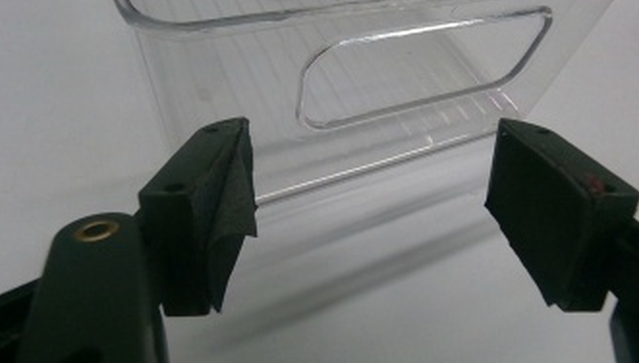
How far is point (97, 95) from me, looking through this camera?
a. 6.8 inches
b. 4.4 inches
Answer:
a
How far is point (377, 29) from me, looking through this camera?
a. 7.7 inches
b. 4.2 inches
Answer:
b
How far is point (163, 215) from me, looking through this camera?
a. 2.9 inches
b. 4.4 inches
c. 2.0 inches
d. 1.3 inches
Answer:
a
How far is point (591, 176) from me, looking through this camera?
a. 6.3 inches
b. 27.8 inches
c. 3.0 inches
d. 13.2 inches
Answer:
c
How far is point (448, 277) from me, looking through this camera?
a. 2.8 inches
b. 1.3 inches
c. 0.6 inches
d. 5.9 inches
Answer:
d
